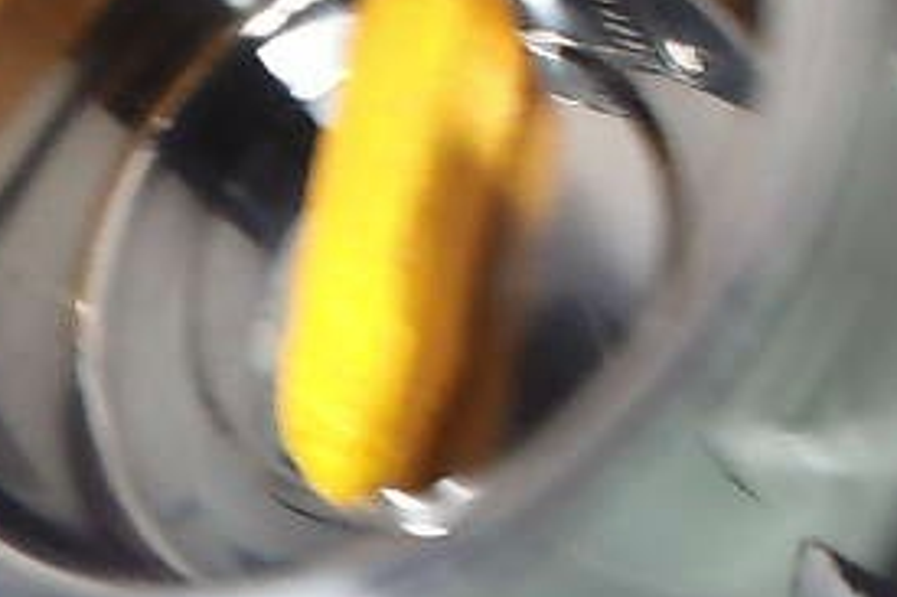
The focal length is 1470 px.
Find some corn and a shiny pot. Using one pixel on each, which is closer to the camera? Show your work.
Corn: at (422, 161), depth: about 32.3 cm
Shiny pot: at (83, 47), depth: about 37.7 cm
Depths: 32.3 < 37.7
Closer: corn
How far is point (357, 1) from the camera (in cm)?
38.6
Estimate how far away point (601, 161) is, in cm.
38.2
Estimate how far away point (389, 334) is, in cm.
30.3
